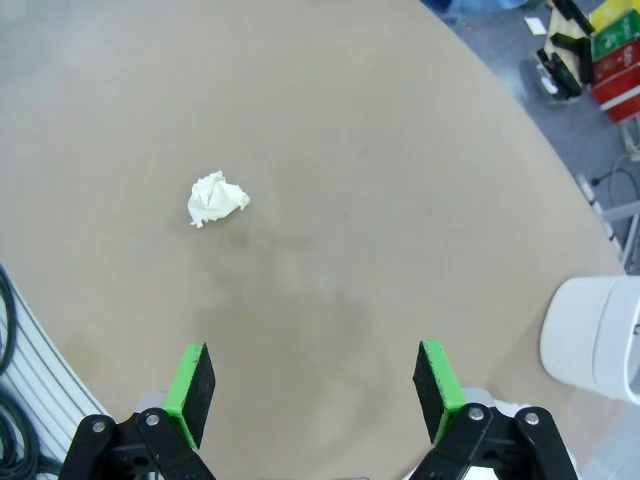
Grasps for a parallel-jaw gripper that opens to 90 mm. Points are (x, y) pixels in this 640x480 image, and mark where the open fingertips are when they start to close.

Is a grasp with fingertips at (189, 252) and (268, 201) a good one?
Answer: No

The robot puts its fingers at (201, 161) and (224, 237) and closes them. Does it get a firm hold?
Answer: Yes

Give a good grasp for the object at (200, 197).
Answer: [[203, 168], [228, 228]]

